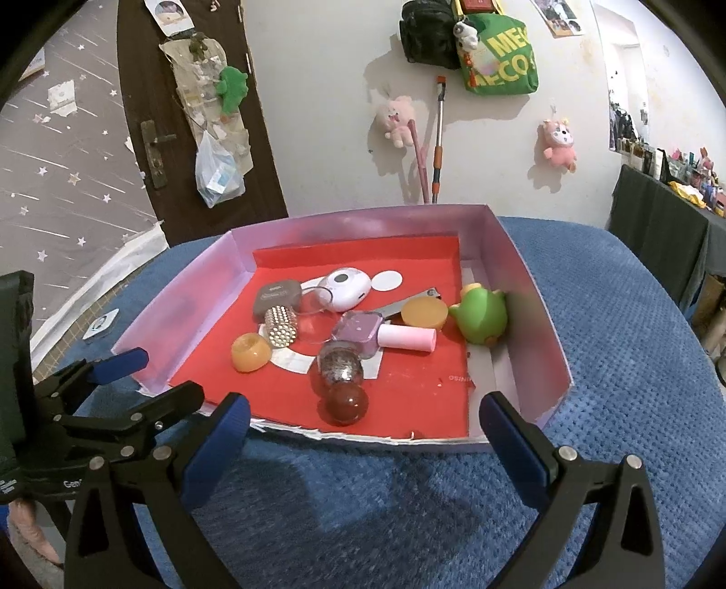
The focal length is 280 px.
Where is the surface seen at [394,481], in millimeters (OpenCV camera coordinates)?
(17, 94, 136)

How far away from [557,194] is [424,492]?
4.729 feet

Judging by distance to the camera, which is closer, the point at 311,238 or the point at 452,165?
the point at 311,238

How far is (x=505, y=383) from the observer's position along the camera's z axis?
17.0 cm

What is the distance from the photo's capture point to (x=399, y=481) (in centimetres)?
13.6

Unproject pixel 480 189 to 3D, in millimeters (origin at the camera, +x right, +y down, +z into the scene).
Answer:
(550, -591, 1137)

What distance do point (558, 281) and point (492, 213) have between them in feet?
0.357

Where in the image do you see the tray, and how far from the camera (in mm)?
(536, 290), 137 mm

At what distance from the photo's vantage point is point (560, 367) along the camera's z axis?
0.335 feet

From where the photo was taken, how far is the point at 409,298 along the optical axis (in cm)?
24.3

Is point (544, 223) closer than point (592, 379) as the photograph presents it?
No

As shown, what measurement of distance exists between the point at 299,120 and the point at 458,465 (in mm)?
1484

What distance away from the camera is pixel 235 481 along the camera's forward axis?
14.4cm

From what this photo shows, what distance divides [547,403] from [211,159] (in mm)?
1120

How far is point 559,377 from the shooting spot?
0.333 ft

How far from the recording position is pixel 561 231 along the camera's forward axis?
32.8 cm

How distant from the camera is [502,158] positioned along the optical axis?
1006 mm
